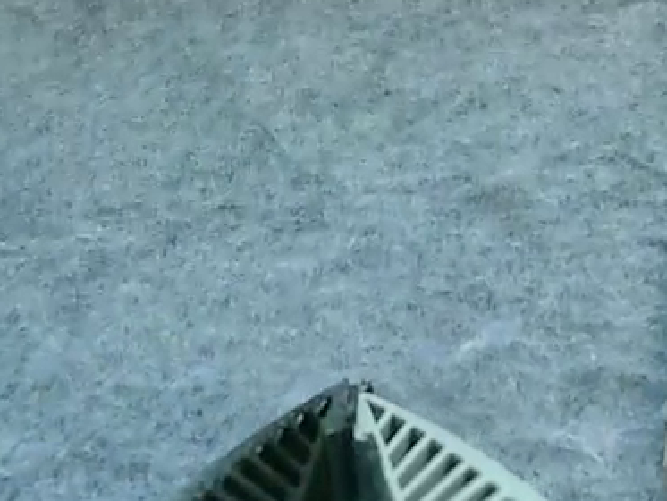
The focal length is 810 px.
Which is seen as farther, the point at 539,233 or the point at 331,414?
the point at 539,233

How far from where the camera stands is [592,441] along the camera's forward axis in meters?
0.17

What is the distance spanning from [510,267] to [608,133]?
46mm

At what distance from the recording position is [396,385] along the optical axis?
181 mm

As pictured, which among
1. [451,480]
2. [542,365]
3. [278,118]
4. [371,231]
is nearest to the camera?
[451,480]

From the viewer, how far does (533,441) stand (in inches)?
6.65

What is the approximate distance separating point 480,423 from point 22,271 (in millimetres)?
123

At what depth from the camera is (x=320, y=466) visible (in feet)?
0.37

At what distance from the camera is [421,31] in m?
0.23

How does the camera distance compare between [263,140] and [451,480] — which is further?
[263,140]

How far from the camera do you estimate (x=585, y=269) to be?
186 millimetres

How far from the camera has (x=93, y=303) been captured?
206mm

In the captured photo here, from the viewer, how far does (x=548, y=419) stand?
0.559 feet

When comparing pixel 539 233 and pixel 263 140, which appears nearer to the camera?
pixel 539 233

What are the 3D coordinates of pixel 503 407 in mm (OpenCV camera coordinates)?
(37, 34, 174)

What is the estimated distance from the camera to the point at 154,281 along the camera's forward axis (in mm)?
206

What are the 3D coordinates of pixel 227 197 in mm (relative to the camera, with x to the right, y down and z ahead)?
(-27, -14, 215)

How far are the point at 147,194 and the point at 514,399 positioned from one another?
0.364 ft

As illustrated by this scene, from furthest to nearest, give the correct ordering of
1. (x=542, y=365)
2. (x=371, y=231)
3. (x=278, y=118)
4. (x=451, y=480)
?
(x=278, y=118) > (x=371, y=231) > (x=542, y=365) > (x=451, y=480)

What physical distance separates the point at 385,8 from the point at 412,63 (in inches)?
0.91

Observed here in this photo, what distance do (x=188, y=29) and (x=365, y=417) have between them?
16.4 cm

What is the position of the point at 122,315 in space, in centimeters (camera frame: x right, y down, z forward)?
(-5.2, 1.6, 20.3)

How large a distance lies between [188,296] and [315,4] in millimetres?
98
